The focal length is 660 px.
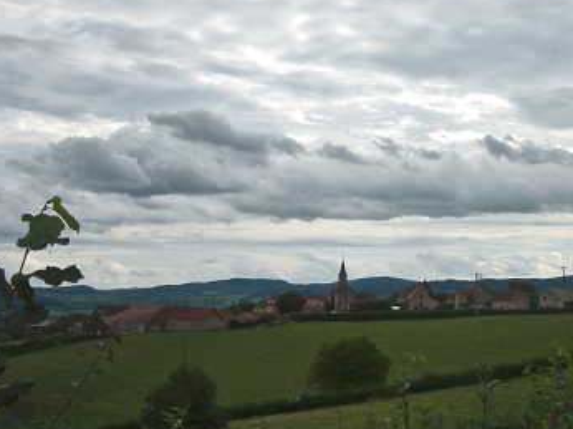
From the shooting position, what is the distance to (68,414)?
2568 millimetres

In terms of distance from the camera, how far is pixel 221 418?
19391 mm

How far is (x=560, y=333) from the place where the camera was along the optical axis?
46043 millimetres

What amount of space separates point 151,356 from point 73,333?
45.9 m

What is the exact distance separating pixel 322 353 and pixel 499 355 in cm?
1250

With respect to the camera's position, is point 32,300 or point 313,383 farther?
point 313,383

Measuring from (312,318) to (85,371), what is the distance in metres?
59.2

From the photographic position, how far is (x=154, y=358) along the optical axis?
45.4m

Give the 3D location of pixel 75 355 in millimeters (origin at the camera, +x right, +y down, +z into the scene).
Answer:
(-710, 484, 2298)

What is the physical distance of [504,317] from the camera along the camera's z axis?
2257 inches

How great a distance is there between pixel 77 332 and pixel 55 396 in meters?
0.58

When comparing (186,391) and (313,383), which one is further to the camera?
(313,383)

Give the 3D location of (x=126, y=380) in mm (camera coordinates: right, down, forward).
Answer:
(-9494, 10018, 40070)

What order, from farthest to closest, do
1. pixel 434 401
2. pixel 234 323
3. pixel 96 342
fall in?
1. pixel 234 323
2. pixel 434 401
3. pixel 96 342

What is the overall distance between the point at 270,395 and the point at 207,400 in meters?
19.1

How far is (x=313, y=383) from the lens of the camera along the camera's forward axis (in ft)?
137

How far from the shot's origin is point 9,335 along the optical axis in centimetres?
180

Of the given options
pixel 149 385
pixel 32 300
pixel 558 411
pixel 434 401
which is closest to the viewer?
pixel 32 300

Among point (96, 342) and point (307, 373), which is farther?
point (307, 373)

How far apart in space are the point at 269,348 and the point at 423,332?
42.9ft

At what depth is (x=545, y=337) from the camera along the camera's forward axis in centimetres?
4820

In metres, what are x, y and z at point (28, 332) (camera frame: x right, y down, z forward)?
(-0.67, 0.32, 1.80)

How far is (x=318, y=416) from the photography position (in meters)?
26.7
